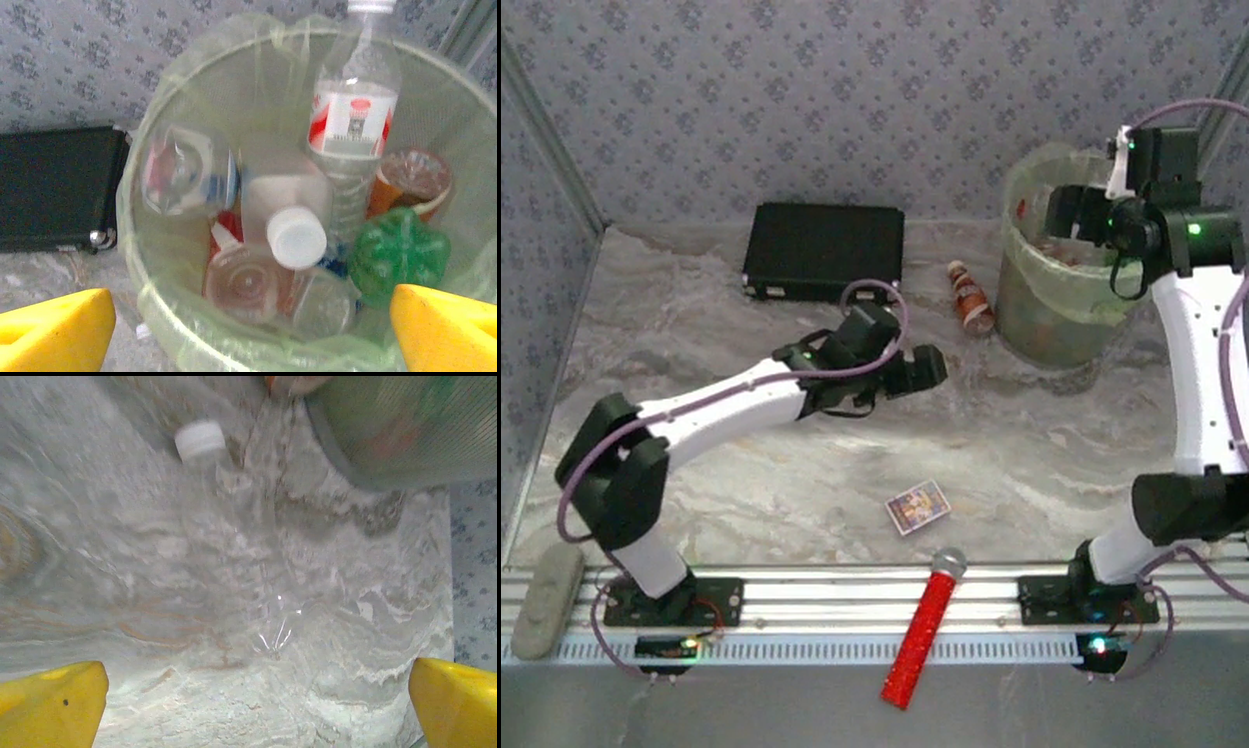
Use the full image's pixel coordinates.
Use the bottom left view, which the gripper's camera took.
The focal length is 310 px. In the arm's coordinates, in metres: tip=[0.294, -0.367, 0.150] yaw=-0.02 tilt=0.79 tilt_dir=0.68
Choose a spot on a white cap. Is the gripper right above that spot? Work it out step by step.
White cap: at (200, 439)
Going straight down, the gripper lands at: (134, 622)
Offset right in the picture ≈ 0.031 m
Offset up in the picture ≈ 0.117 m
Picture right, in the arm's axes = (cos(yaw), sin(yaw)) = (cos(-0.02), sin(-0.02)) = (1.000, -0.020)
Picture up, in the arm's axes = (-sin(yaw), cos(yaw)) = (0.020, 1.000)
Move = offset right × picture right + offset up × picture up = 0.031 × (1.000, -0.020) + 0.117 × (0.020, 1.000) = (0.033, 0.116) m
Target = tip + move = (0.294, -0.367) + (0.033, 0.116) = (0.327, -0.251) m
Distance to move = √(0.033² + 0.116²) = 0.121 m
Lined up (within 0.02 m)? 0.121 ≥ 0.02, so no
